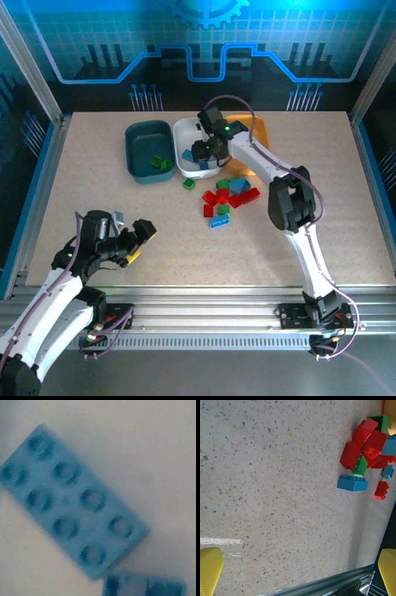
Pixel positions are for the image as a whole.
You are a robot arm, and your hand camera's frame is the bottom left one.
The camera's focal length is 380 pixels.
What distance is the light blue plate near <71, 501> from the camera at? Answer: about 15.9 cm
What distance is the spot at <118, 451> from the camera at? Answer: about 18.0 cm
What distance is the spot at <33, 543> from the camera at? Answer: about 18.1 cm
